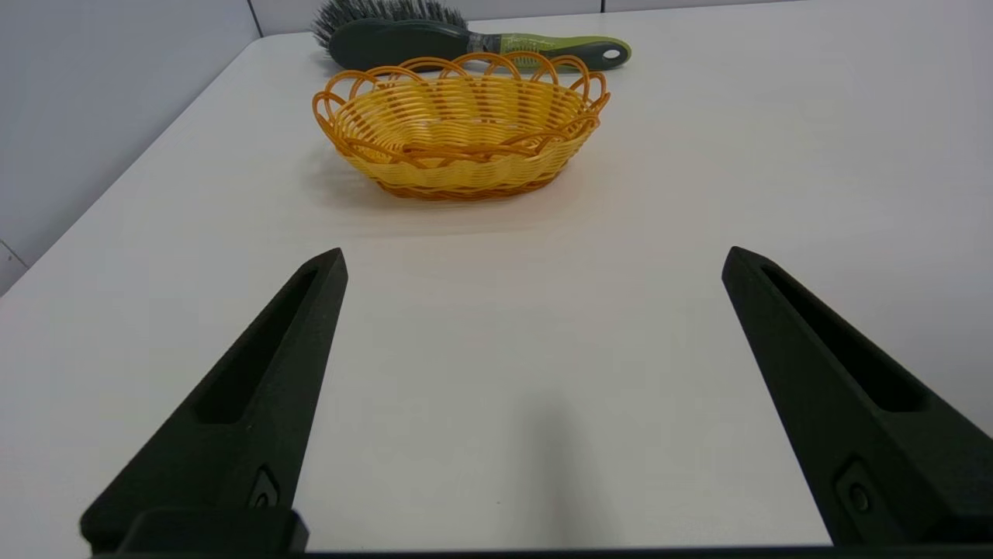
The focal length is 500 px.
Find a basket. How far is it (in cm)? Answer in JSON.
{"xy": [460, 134], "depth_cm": 35.0}
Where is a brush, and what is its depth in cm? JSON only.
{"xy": [374, 33], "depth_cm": 44.9}
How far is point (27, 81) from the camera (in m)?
0.319
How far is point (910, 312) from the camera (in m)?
0.233
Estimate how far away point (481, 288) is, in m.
0.262
